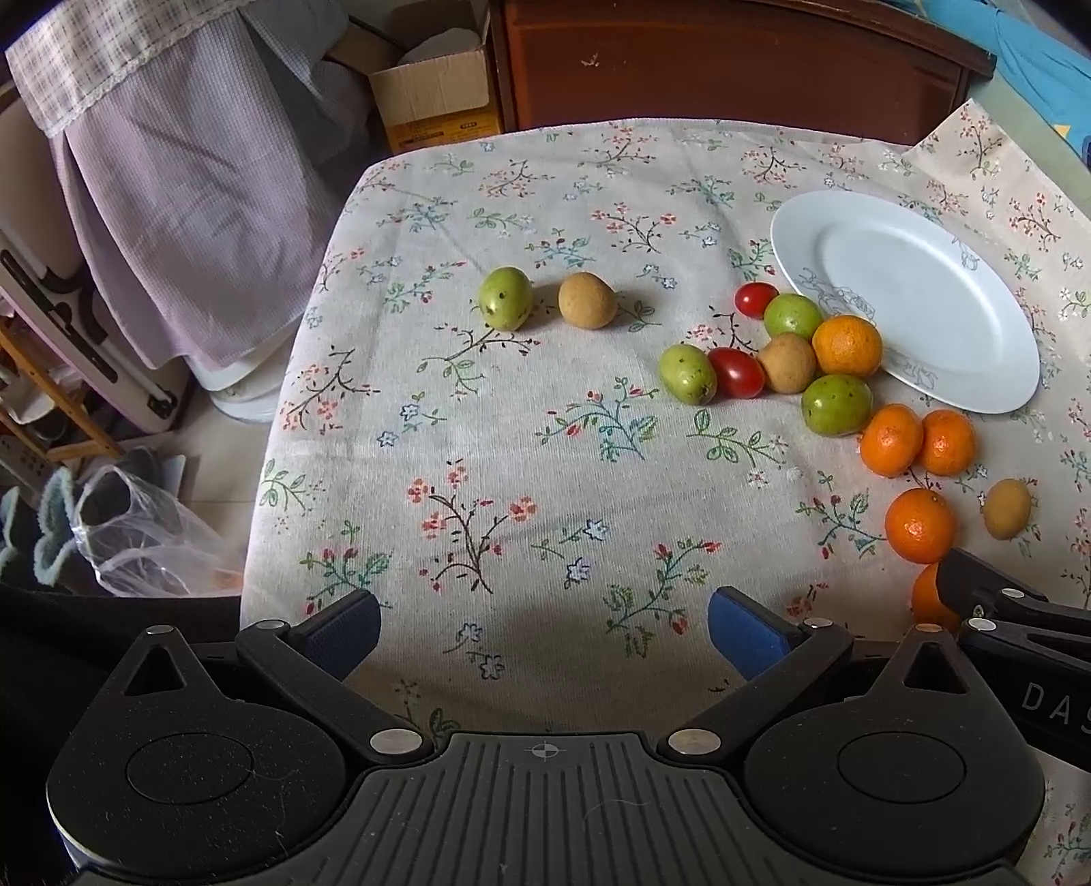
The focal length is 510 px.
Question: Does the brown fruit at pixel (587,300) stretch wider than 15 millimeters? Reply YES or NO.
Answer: YES

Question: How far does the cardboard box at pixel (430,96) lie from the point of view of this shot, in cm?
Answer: 42 centimeters.

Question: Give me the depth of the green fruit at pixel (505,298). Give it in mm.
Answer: The green fruit at pixel (505,298) sits about 239 millimeters away.

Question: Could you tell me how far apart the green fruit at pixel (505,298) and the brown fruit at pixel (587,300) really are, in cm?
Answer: Roughly 4 centimeters.

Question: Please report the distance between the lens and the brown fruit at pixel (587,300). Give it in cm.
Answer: Approximately 23 centimeters.

